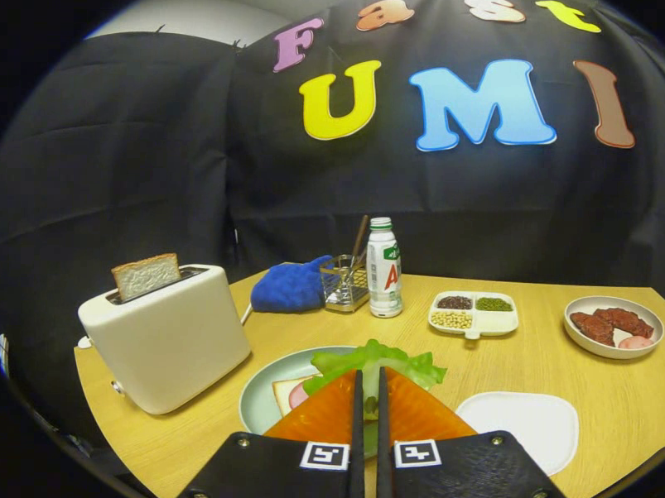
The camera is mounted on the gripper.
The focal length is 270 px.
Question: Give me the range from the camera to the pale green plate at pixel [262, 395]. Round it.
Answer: 11 in.

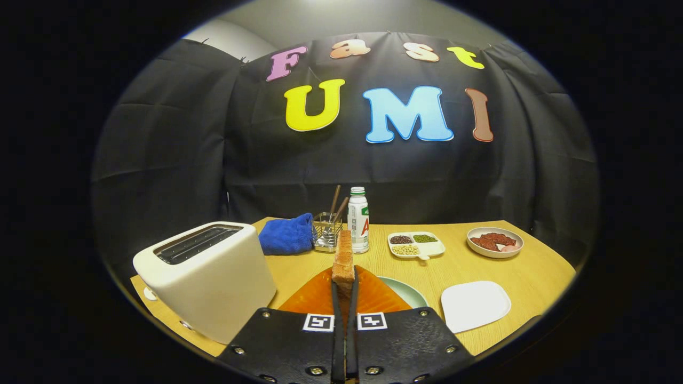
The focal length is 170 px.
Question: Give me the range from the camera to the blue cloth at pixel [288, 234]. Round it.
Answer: 18 in.

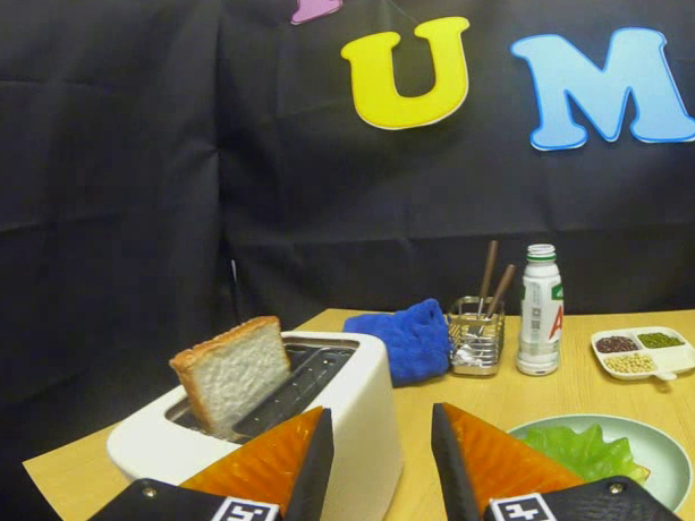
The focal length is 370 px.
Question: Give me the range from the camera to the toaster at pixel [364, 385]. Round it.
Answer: 9 in.

